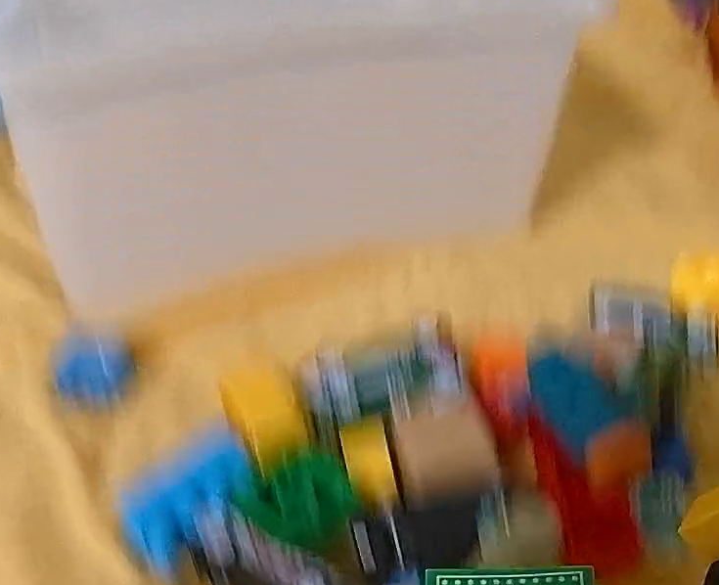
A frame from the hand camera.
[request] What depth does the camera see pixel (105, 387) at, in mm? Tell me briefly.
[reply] From the lens, pixel (105, 387) is about 264 millimetres away.
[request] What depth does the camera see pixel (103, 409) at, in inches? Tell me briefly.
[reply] Measured from the camera, pixel (103, 409) is 10.4 inches away.
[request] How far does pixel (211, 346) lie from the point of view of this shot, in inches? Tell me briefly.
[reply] The depth of pixel (211, 346) is 11.4 inches.
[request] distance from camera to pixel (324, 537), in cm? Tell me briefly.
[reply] Measured from the camera, pixel (324, 537) is 20.2 centimetres away.
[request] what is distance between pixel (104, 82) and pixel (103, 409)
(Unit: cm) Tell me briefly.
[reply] In the real scene, pixel (104, 82) and pixel (103, 409) are separated by 11.9 centimetres, point to point.
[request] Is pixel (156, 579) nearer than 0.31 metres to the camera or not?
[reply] yes
